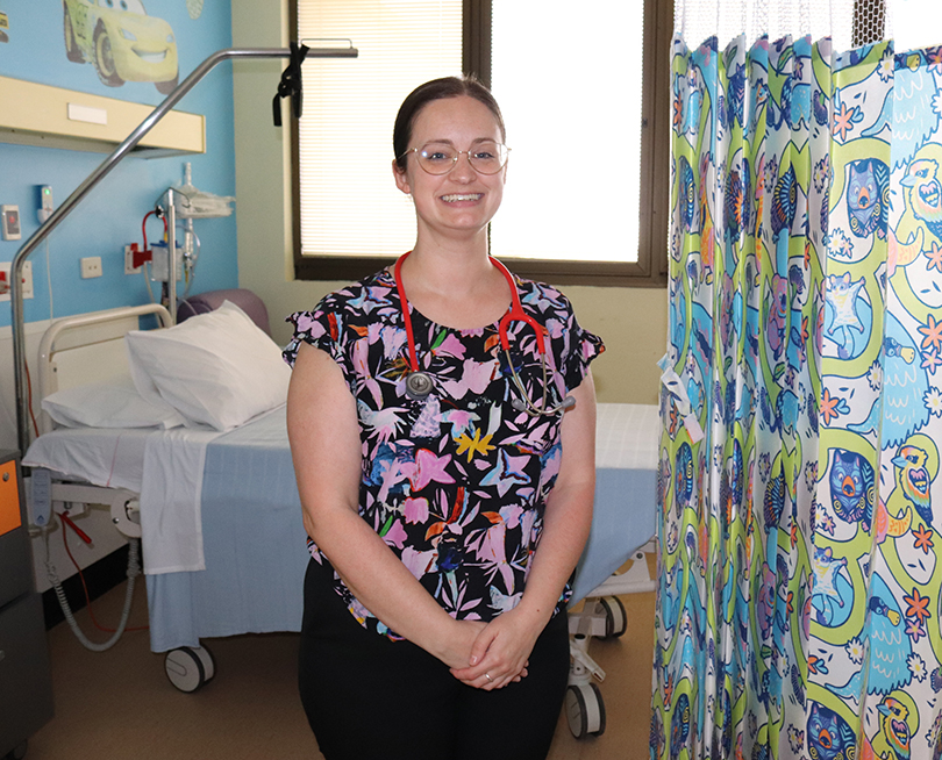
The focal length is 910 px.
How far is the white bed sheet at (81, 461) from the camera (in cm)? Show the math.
Endpoints: (27, 449), (142, 470)
True span ≈ 32.2 cm
Span in the image = √((142 − 27)² + (470 − 449)²) = 117 px
Distance from the camera = focal length × true span ÷ span in the image = 910 × 32.2 ÷ 117 = 250.4 cm
